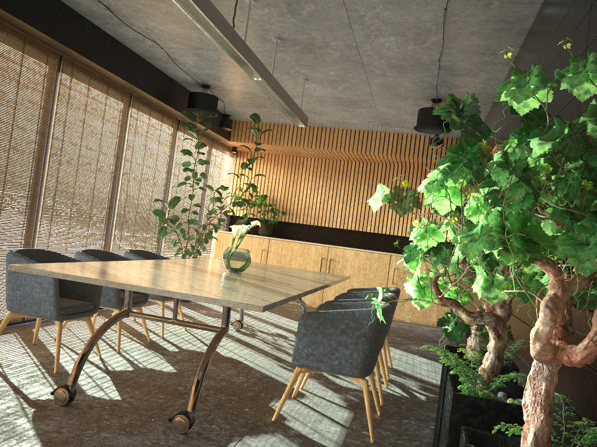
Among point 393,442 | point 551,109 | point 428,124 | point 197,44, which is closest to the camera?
point 551,109

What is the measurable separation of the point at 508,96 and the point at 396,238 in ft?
31.7

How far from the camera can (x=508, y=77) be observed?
5715 mm

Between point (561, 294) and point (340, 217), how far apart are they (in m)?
9.60

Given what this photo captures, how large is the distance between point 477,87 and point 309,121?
12.1ft

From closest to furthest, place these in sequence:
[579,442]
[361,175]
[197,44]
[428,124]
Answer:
[579,442]
[197,44]
[428,124]
[361,175]

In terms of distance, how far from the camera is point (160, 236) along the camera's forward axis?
8.28m

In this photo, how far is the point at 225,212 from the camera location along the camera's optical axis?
29.1ft

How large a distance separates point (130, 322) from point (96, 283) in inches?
138

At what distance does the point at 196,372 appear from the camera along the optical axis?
15.7 ft

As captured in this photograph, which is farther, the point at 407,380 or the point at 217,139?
the point at 217,139

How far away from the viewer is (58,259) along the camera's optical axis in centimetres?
492

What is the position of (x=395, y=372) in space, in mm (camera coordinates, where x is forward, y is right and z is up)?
(5742, 1078, -1661)

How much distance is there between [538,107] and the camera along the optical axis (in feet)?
4.71

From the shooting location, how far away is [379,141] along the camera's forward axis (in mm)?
9674

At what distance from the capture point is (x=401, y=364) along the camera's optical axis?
6.22m

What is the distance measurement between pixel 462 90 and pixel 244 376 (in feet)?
14.6

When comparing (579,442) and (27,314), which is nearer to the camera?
(579,442)

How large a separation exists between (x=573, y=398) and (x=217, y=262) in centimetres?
451

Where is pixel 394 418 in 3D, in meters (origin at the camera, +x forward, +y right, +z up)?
(4.20, 0.78, -1.59)

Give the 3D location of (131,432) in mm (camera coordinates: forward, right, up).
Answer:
(3267, -1056, -1324)

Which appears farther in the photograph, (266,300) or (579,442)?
(266,300)

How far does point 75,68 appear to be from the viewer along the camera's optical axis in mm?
6089
